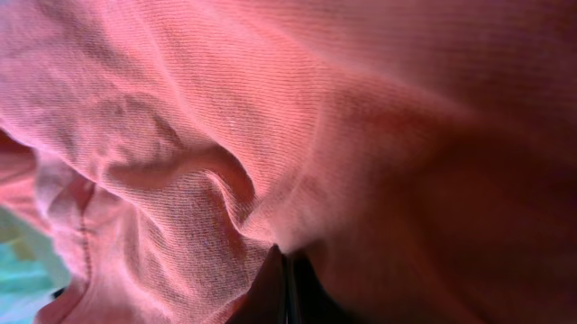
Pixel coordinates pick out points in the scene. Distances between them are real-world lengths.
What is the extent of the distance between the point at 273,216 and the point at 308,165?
23mm

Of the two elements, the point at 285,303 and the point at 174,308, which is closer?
the point at 285,303

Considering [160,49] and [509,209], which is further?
[160,49]

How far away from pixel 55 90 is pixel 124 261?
84mm

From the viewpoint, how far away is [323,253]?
0.288ft

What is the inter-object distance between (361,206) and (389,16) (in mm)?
47

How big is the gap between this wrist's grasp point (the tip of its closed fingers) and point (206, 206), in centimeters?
4.0

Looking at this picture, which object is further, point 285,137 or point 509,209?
point 285,137

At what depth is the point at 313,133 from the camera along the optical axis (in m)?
0.09

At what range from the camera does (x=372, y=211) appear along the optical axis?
0.08m

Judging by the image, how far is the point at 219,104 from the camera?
0.10 meters

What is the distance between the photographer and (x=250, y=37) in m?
0.09

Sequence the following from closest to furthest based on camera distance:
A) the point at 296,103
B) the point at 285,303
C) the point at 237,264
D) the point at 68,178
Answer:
the point at 285,303
the point at 296,103
the point at 237,264
the point at 68,178

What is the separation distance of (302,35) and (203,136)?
0.06m

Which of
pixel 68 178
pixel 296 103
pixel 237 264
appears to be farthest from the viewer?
pixel 68 178

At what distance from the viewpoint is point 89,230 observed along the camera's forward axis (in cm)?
15.2

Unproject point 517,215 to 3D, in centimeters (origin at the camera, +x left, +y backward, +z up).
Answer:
(-5.6, -7.1, -1.3)

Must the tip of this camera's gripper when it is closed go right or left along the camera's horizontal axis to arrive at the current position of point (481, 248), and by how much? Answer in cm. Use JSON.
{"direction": "right", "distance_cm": 5.0}

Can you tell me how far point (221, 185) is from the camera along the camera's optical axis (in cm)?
10.9

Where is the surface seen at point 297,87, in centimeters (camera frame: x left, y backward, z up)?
(-0.3, -8.4, 2.1)

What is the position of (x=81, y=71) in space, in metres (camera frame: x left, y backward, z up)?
(0.086, -0.121, 0.037)

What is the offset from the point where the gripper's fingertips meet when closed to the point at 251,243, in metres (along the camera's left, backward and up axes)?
(0.013, -0.021, 0.002)

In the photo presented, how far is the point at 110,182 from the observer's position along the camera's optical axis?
0.408ft

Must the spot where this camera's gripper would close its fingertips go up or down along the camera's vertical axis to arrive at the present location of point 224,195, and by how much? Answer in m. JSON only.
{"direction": "up", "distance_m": 0.022}

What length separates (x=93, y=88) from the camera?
12.3 centimetres

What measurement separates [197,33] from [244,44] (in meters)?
0.02

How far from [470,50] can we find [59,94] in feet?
0.50
